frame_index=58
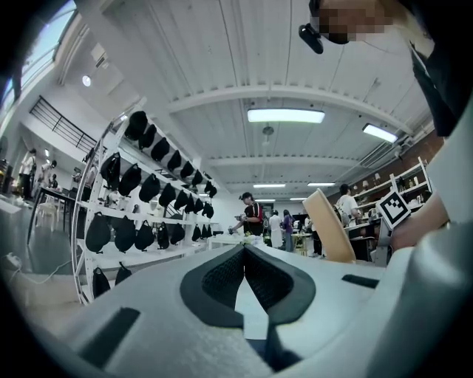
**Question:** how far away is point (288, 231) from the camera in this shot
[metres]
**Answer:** 3.4 m.

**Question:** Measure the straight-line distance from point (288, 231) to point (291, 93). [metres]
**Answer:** 3.6 m.

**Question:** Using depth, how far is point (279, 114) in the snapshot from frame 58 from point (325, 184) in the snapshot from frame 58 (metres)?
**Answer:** 3.5 m.

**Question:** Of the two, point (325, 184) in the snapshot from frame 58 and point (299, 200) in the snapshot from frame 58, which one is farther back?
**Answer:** Point (299, 200) in the snapshot from frame 58.

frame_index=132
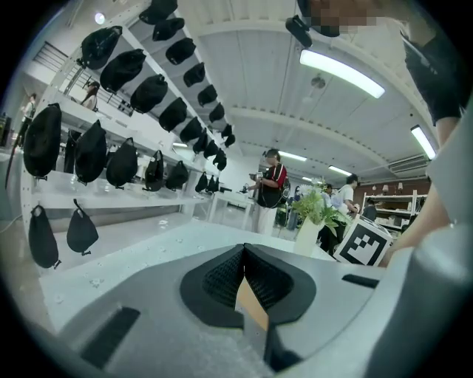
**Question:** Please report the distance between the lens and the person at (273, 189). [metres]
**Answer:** 1.6 m.

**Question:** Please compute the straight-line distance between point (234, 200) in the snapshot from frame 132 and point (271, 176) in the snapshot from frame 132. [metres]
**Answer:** 0.6 m.

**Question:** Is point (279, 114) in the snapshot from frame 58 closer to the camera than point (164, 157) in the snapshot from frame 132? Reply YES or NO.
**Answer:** NO.

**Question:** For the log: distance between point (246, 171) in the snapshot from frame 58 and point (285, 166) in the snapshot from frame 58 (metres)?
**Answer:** 1.3 m.

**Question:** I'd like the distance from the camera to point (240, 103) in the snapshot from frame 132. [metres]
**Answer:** 2.3 m.

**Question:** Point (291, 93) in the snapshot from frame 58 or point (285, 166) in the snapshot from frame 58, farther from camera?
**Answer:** Point (285, 166) in the snapshot from frame 58.

